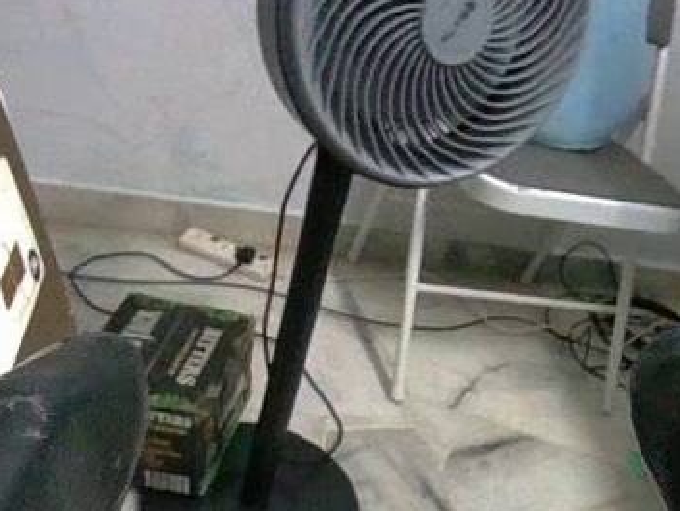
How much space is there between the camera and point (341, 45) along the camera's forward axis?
0.558 m

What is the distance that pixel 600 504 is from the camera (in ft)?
3.786

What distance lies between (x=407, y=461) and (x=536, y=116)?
0.638 metres

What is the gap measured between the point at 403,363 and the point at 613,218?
38.0 centimetres

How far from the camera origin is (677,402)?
8.9 cm

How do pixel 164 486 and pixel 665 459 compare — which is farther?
pixel 164 486

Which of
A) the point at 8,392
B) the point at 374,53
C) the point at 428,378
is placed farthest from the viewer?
the point at 428,378

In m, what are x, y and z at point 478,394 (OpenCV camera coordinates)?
(0.232, 0.234, 1.296)

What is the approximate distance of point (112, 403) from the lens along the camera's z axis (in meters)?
0.084

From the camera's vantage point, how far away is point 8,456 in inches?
2.52

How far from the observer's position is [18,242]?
0.912 ft

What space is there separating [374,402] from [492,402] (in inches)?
8.33

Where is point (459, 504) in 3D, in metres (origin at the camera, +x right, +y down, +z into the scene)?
(0.169, 0.354, 1.084)

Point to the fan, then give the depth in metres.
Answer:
(422, 10), 0.566 metres

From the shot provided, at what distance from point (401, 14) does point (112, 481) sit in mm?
520

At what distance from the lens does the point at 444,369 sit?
1.327 meters

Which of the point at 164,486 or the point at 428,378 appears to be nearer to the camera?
the point at 164,486

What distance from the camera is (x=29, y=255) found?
0.287 m
